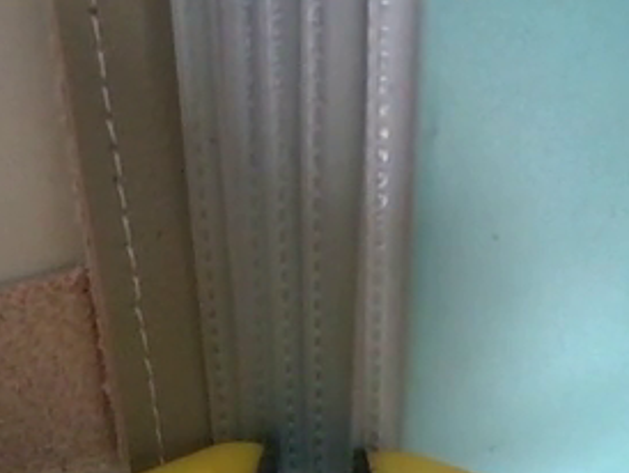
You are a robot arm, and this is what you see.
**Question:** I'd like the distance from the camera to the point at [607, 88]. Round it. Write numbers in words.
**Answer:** eight centimetres

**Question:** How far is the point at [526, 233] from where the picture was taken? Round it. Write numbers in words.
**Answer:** nine centimetres

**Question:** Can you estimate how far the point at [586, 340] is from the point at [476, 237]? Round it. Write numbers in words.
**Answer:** two centimetres

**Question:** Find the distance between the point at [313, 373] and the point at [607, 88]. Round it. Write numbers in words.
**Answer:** four centimetres

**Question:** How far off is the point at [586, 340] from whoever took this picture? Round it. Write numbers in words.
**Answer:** nine centimetres

